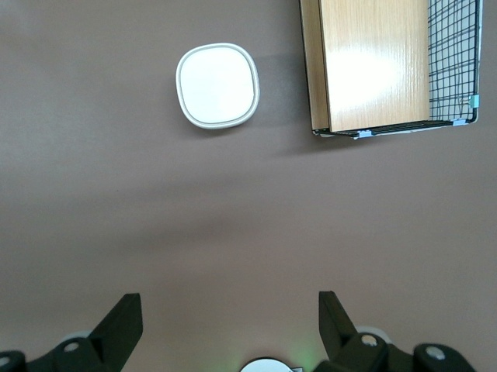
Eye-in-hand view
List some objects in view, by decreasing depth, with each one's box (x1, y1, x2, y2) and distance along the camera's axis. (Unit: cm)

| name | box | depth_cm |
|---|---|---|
| white round object | [176, 43, 259, 129] | 48.0 |
| light wooden box | [300, 0, 481, 137] | 44.8 |
| black wire basket | [315, 0, 483, 138] | 39.0 |

